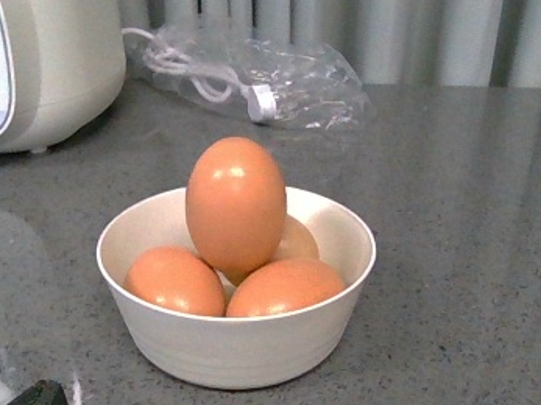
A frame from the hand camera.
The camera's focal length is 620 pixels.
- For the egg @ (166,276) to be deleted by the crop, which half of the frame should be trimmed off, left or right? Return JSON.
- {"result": "left"}
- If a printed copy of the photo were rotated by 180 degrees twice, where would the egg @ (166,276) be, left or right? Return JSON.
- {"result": "left"}
